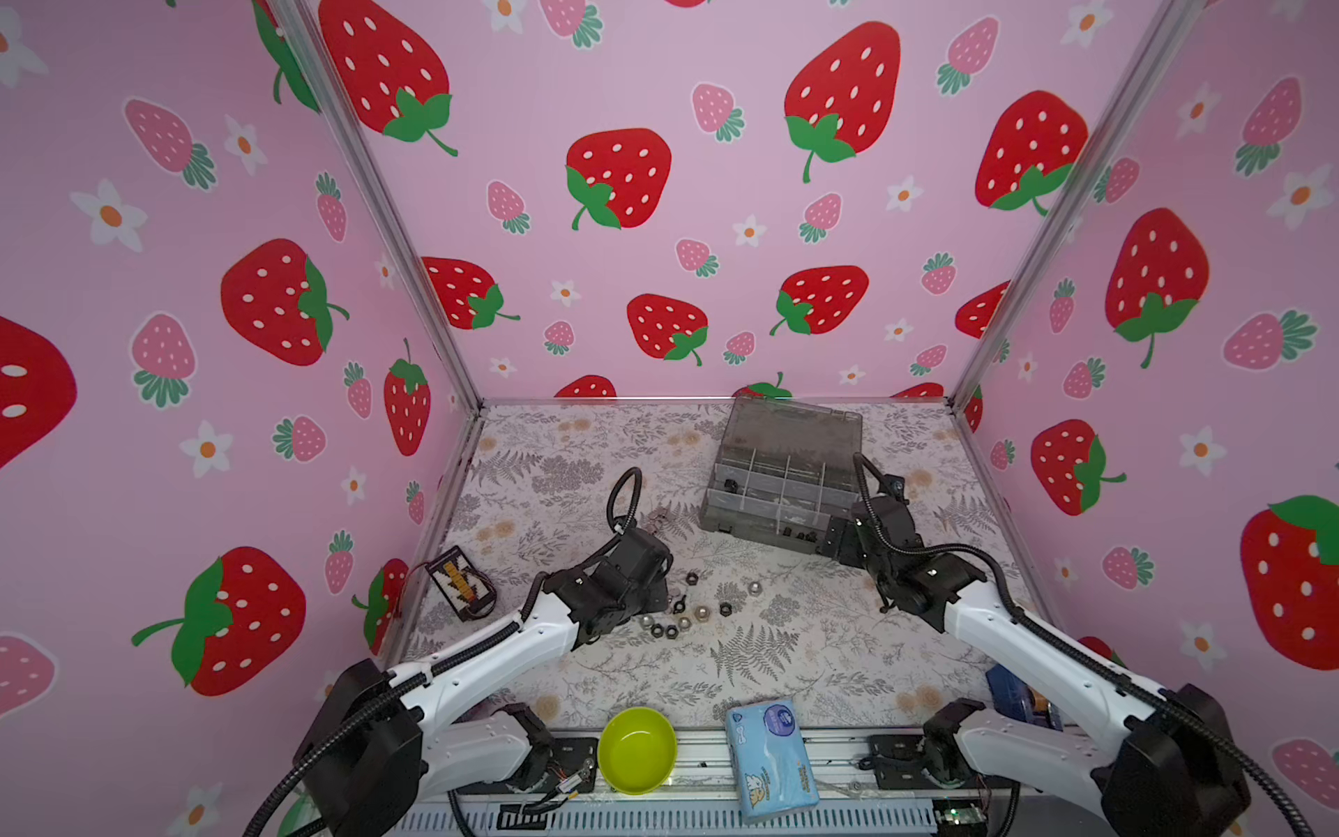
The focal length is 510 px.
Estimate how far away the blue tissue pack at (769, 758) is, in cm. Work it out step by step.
Opposite edges: (732, 767), (806, 748)
Actual size ≈ 10.6 cm
Size in the image = √((806 - 732)² + (767 - 748)²) = 76 px
Distance = focal length · actual size / size in the image = 510 · 10.6 / 76 = 71.1 cm
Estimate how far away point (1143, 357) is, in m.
0.760
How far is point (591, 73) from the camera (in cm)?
75.4
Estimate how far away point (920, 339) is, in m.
1.149
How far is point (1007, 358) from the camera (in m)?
1.101
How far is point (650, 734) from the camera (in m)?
0.768
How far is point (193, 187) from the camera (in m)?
0.569
